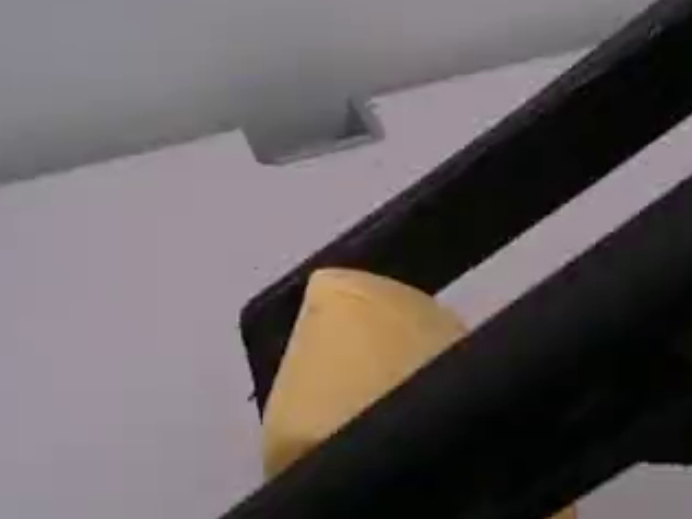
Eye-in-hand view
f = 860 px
Q1. quick check: point column 22, row 285 or point column 307, row 362 closer to cam?
A1. Point column 307, row 362

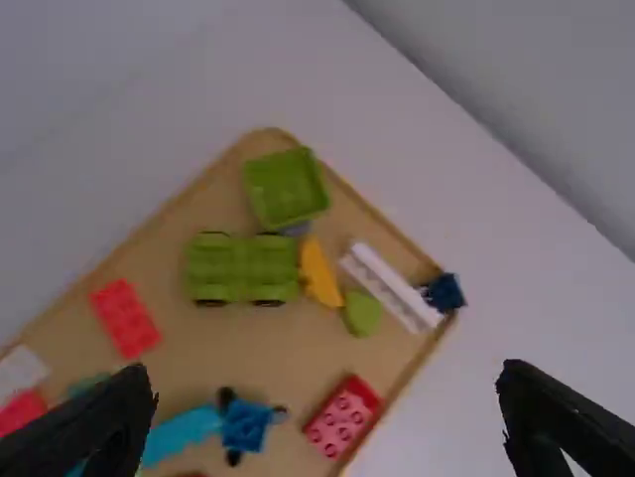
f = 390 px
Q2. quick check: point column 273, row 202 or point column 346, row 133 closer to cam?
A2. Point column 273, row 202

